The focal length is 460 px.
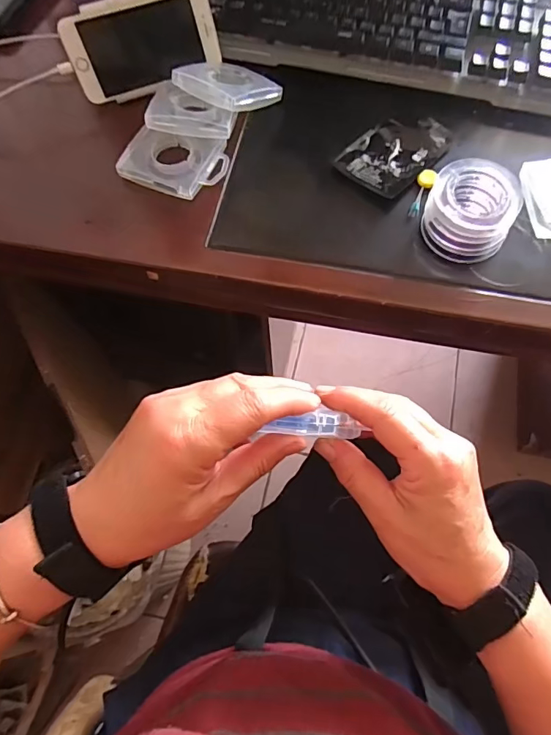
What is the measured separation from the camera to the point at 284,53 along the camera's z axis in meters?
0.474

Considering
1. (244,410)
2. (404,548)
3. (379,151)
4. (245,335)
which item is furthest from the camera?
(245,335)

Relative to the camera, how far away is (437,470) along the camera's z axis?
0.245m

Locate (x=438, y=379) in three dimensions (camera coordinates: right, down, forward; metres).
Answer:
(0.414, 0.033, 1.152)

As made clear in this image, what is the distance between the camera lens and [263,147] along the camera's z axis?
0.452 m

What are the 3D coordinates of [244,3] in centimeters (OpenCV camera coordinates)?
(-3.0, -36.6, 48.0)

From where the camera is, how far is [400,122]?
0.444 meters

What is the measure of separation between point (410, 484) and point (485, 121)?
38.1 centimetres

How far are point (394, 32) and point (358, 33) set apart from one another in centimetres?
3.6

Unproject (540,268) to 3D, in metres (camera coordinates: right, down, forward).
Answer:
(0.222, -0.083, 0.378)

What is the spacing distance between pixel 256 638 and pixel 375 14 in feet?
1.909

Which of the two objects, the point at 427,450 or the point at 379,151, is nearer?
the point at 427,450

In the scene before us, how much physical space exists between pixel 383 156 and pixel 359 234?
87 millimetres

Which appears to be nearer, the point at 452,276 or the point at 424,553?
the point at 424,553

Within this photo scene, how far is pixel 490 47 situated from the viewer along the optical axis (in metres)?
0.442

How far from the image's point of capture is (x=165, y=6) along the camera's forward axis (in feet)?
1.540

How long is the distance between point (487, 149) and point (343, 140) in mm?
137

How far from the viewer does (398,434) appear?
254 mm

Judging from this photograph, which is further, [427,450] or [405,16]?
[405,16]

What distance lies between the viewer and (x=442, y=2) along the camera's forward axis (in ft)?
1.540

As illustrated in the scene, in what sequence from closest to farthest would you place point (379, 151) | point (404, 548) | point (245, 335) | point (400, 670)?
1. point (404, 548)
2. point (400, 670)
3. point (379, 151)
4. point (245, 335)

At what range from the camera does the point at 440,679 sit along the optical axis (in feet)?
0.940

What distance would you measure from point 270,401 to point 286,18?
1.410 feet
